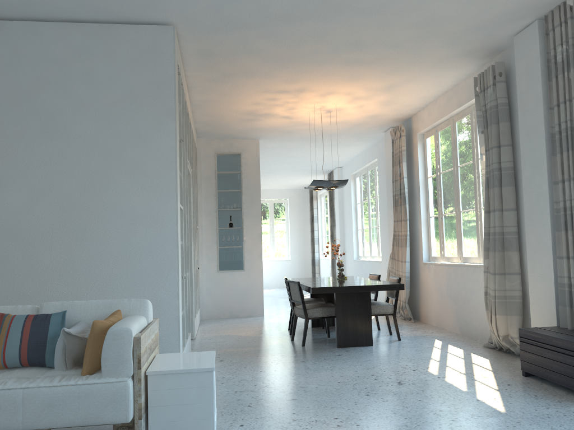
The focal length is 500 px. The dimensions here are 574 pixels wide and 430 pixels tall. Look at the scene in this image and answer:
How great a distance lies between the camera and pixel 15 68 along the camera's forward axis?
14.0 feet

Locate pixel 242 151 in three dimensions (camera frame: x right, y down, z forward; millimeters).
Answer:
(-816, -1280, 9101)

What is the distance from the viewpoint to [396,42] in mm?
5054

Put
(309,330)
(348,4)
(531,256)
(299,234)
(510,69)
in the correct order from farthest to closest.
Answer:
(299,234) > (309,330) > (510,69) > (531,256) > (348,4)

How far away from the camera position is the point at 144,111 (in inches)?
173

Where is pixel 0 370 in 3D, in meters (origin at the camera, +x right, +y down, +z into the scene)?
(-1.72, 0.90, 2.98)

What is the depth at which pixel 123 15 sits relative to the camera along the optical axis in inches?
170

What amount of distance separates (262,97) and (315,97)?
73cm

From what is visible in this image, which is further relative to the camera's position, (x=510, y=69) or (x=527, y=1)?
(x=510, y=69)

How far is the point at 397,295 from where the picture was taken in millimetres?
6185

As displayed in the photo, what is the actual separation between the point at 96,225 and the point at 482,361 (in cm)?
386

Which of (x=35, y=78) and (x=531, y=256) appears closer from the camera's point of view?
(x=35, y=78)

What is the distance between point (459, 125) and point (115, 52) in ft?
14.4

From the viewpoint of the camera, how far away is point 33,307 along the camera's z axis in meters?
3.26

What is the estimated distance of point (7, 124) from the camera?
423 cm

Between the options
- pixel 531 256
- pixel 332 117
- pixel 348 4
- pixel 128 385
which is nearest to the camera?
pixel 128 385

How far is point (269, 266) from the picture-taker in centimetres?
1621

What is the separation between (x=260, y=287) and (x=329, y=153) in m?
3.44

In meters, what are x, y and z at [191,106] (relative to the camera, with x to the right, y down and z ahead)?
(-1.34, -1.62, 7.01)

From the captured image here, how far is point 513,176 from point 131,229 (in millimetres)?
3807

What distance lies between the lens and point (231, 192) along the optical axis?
29.6 feet

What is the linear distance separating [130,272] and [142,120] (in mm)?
1334

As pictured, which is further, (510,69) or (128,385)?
(510,69)
